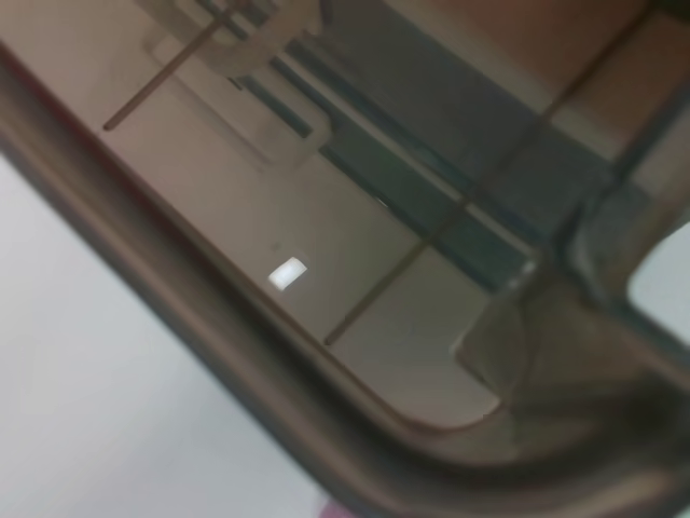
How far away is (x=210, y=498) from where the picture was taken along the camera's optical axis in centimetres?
33.1

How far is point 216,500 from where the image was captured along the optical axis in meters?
0.331

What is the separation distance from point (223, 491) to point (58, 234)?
0.153 meters

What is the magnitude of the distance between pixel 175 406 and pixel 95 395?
0.041 m

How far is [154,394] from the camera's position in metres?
0.337

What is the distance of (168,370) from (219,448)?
0.046 metres

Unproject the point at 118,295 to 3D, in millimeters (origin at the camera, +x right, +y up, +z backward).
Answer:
(-106, -21, -341)

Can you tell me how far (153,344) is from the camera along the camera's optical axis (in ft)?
1.111

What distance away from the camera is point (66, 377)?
34.0cm

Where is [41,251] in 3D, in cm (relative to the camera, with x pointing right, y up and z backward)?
(-14.5, 0.0, -34.3)

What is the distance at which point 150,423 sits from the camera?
0.337m

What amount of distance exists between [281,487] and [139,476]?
71mm

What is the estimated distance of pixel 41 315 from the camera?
13.45 inches

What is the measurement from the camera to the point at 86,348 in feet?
1.116

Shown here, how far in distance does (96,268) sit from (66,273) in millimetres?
16

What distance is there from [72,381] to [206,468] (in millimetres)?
80

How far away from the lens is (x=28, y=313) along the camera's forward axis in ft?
1.121

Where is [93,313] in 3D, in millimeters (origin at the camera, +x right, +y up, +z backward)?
(-118, -31, -341)
